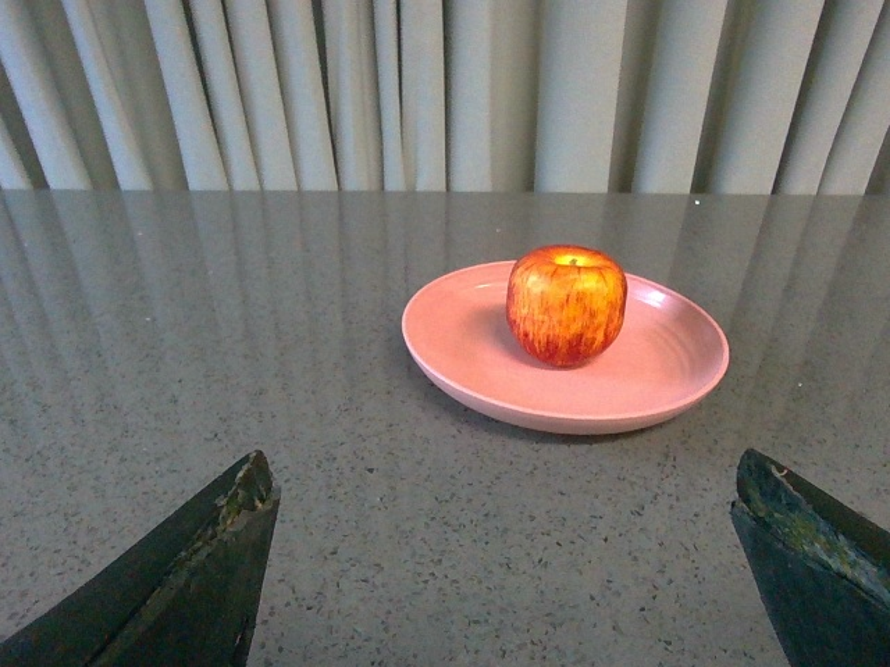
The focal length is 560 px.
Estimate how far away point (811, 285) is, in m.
0.466
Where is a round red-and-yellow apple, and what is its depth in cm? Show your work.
Position in the image: (566, 291)
Opposite edges: (566, 245), (566, 366)
Span in the image = 366 - 245 = 121 px
True span ≈ 6.9 cm
Distance from the camera = focal length · true span / span in the image = 560 · 6.9 / 121 = 31.9 cm
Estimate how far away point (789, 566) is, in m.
0.084
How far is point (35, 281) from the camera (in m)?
0.454
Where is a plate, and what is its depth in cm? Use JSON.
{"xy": [665, 360], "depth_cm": 33.2}
